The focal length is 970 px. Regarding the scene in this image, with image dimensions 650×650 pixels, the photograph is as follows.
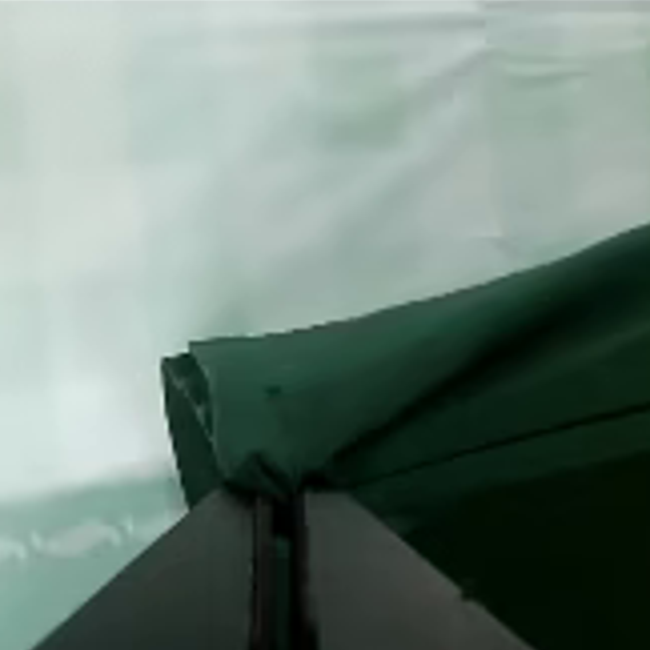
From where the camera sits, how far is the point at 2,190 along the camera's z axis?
365mm

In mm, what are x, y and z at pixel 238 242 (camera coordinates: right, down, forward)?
(-35, -33, 388)

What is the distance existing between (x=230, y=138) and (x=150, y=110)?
3.4 centimetres

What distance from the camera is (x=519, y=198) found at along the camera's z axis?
425 mm

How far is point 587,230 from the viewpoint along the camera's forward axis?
433mm

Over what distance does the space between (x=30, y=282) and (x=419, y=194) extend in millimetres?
164

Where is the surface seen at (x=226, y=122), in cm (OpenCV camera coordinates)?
(-4.0, -8.2, 39.1)

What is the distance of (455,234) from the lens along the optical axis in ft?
1.36

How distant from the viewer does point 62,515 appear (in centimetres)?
36.0

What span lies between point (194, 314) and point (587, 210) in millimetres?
183

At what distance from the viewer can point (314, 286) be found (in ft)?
1.30

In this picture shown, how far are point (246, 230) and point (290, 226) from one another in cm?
1.9

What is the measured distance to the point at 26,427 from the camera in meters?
0.36

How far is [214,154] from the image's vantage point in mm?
388

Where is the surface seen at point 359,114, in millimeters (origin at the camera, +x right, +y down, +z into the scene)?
(14, -88, 407)

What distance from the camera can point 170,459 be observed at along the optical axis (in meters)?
0.37

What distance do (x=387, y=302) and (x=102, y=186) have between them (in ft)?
0.41

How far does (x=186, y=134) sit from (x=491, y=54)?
0.460 ft
